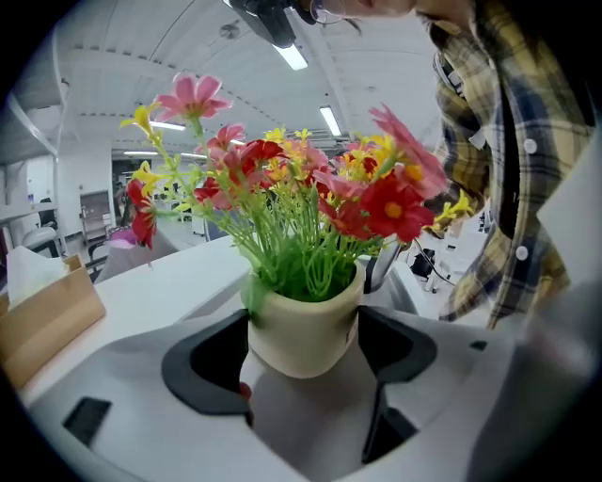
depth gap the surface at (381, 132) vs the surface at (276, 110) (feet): 1.4
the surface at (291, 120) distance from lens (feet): 9.8
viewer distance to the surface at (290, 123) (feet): 10.3
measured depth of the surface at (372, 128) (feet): 9.5
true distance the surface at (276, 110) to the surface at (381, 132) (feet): 8.9
